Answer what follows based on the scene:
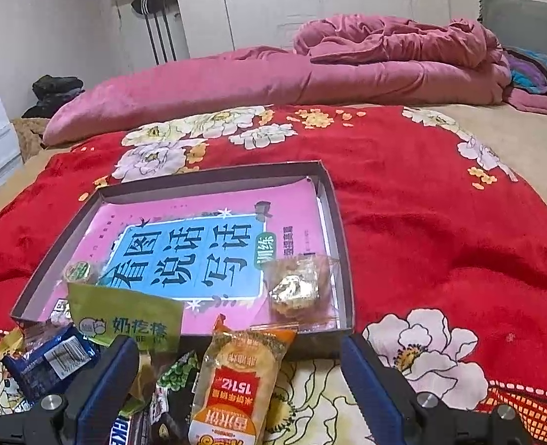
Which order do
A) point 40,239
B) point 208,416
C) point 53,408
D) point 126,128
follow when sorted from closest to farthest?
point 53,408
point 208,416
point 40,239
point 126,128

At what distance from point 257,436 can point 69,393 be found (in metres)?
0.11

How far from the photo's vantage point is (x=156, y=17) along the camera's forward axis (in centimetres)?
254.6

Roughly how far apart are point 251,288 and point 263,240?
0.192 ft

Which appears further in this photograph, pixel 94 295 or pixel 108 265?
pixel 108 265

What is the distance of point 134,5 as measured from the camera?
2415mm

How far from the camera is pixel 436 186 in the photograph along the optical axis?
0.32 metres

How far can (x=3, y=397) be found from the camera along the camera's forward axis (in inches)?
5.92

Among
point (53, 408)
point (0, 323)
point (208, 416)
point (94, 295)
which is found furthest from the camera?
point (0, 323)

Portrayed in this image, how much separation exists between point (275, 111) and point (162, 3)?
3.06 m

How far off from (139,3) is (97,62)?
2.773 ft

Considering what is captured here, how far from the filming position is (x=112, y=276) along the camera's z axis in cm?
27.2

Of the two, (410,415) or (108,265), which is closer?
(410,415)

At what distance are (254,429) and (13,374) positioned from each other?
0.552ft

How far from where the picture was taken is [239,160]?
42.4cm

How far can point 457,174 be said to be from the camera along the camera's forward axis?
0.34 meters

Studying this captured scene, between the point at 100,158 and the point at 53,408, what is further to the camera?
the point at 100,158

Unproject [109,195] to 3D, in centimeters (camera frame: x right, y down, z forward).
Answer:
(-22.5, -4.2, 37.8)

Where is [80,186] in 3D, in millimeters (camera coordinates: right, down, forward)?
(-324, -69, 442)

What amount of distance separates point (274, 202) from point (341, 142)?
0.15 metres

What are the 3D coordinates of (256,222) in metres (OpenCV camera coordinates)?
(-0.017, 0.000, 0.317)

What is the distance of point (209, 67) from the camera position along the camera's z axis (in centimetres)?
71.0

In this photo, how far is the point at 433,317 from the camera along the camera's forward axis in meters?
0.19
